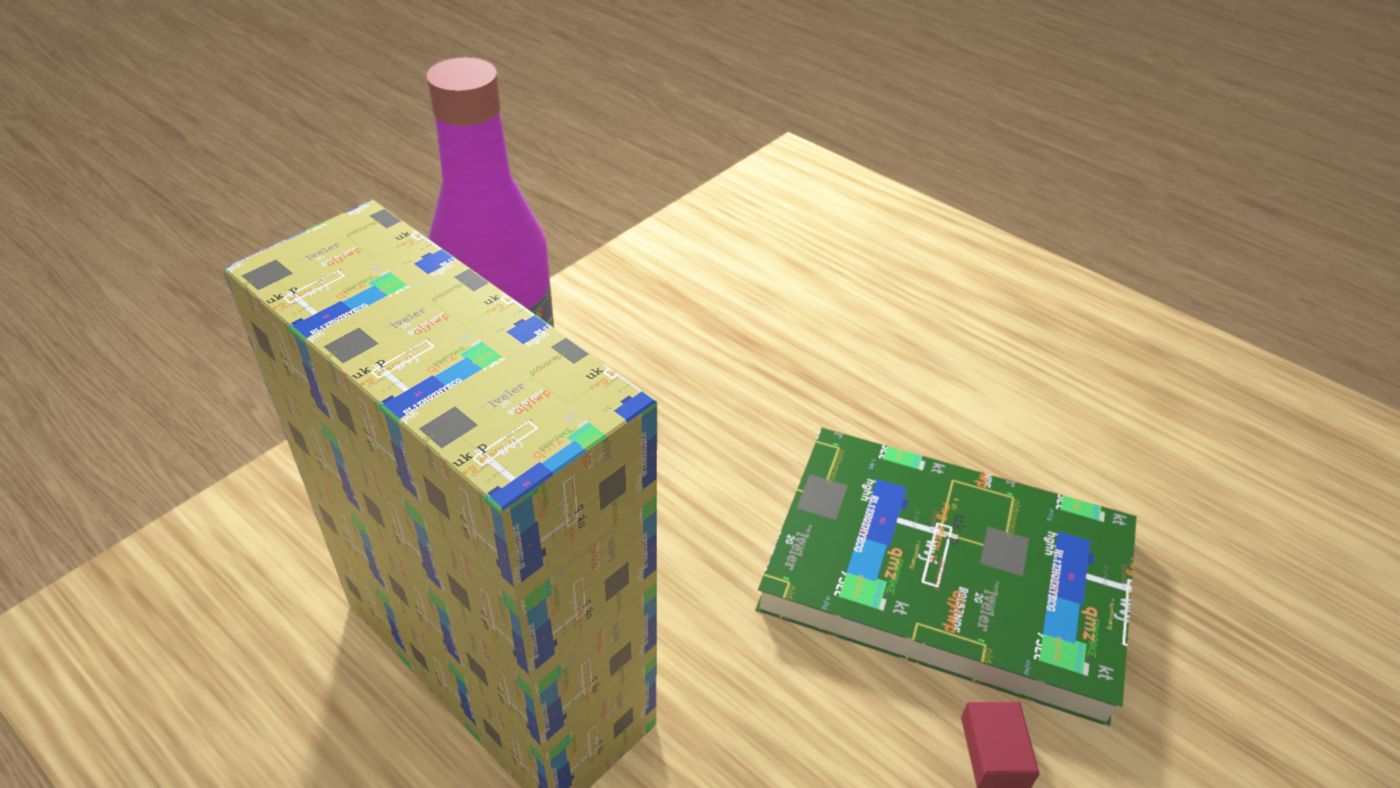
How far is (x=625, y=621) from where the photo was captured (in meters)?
0.392

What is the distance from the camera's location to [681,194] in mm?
2192

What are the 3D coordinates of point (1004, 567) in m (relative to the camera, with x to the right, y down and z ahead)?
(0.158, 0.090, 0.524)

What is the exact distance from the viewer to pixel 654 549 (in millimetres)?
378

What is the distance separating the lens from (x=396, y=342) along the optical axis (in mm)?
339

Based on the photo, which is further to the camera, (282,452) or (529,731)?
(282,452)

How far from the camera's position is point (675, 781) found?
457 mm

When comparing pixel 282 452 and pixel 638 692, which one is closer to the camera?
pixel 638 692

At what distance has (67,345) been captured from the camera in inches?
70.61

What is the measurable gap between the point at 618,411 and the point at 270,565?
305mm

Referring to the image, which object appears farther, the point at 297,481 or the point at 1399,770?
the point at 297,481

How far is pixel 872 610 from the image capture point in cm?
50.3

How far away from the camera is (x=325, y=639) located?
1.652ft

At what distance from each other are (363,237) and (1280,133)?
2650 millimetres

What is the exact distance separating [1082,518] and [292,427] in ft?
1.317

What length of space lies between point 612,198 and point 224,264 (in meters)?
0.784

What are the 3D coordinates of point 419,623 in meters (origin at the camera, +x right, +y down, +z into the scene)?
(-0.119, 0.098, 0.430)
